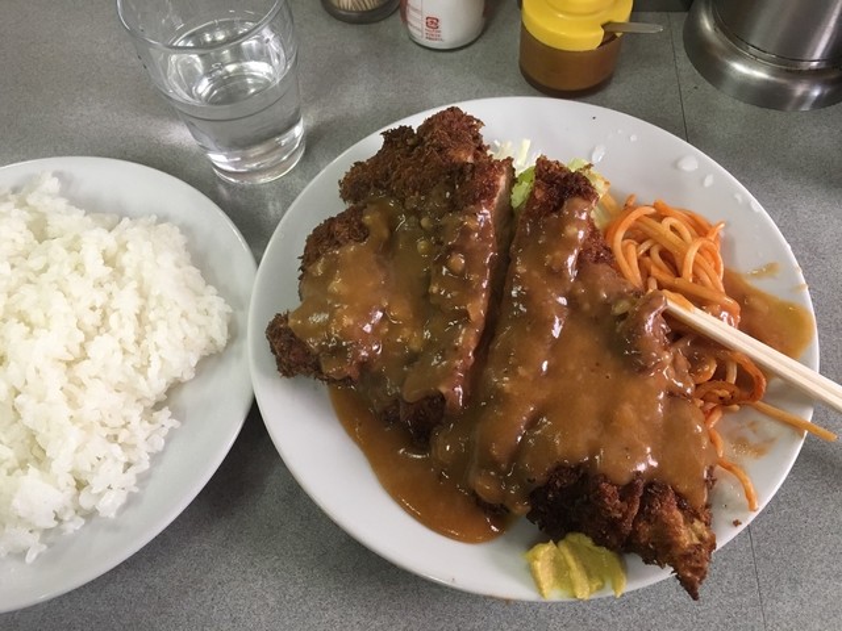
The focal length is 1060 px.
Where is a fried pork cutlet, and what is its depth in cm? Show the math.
Location: (587, 398)
Endpoints: (540, 158), (693, 596)
Size in the image = sqrt((693 - 540)**2 + (596 - 158)**2) = 464 px
Physical size ~ 20.2 cm
Depth = focal length * physical size / size in the image = 1060 * 20.2 / 464 = 46.1 cm
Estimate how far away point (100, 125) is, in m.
0.67
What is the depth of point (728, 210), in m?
0.54
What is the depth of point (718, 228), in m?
0.53
